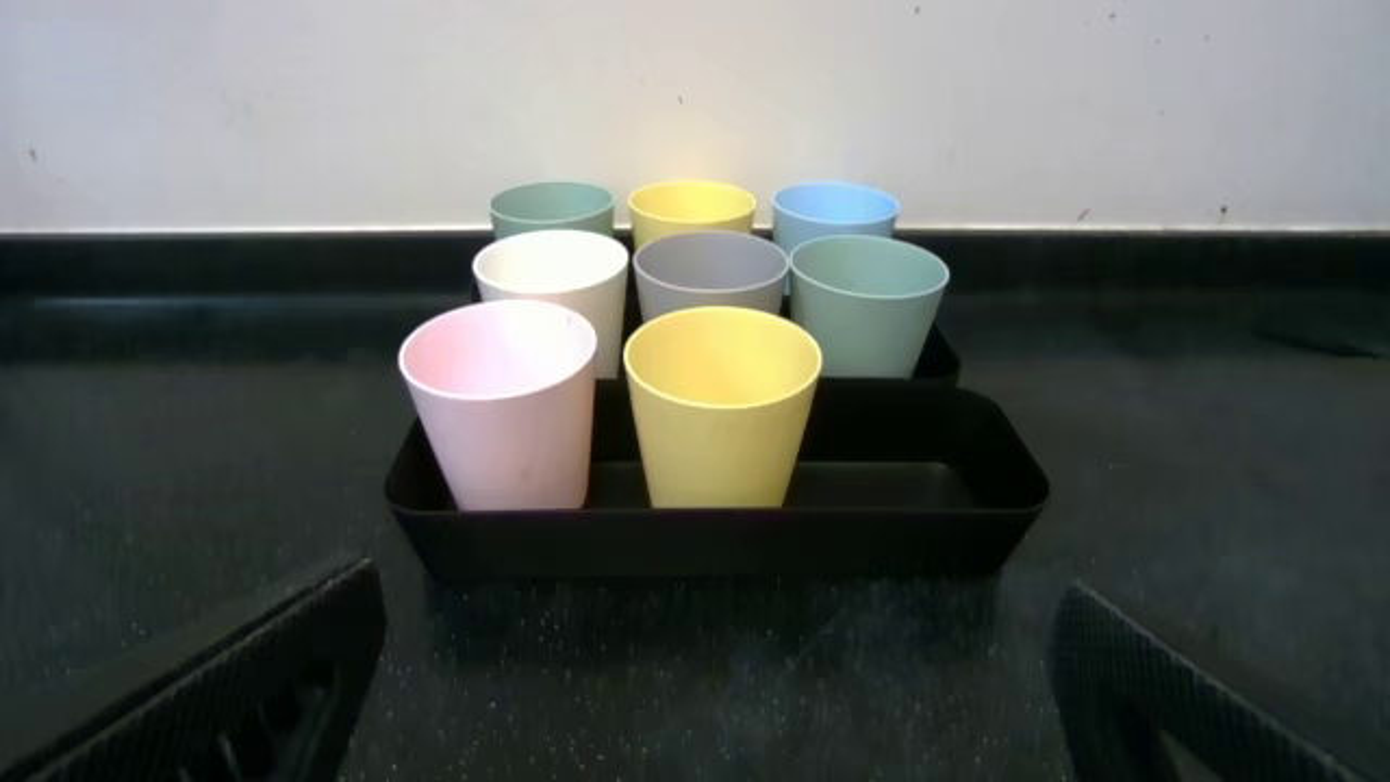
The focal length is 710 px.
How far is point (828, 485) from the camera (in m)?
0.338
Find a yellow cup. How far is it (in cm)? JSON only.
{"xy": [722, 361], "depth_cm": 29.7}
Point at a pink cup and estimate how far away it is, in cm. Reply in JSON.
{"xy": [500, 357], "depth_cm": 30.5}
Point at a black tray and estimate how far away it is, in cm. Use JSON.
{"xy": [919, 481], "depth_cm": 34.1}
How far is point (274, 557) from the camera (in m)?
0.301
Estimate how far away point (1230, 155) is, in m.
0.470
